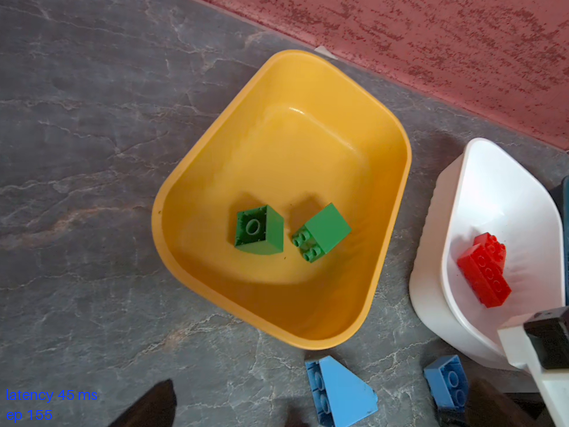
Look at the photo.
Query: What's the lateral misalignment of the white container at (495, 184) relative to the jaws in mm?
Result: 247 millimetres right
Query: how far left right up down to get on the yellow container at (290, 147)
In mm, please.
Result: 29 millimetres left, 15 millimetres up
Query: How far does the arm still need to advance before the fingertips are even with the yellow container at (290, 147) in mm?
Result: 262 millimetres
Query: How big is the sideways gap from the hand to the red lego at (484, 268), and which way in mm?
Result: 201 millimetres right
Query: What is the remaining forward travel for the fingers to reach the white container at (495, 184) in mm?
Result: 327 millimetres
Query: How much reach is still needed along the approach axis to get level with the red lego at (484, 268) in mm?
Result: 234 millimetres
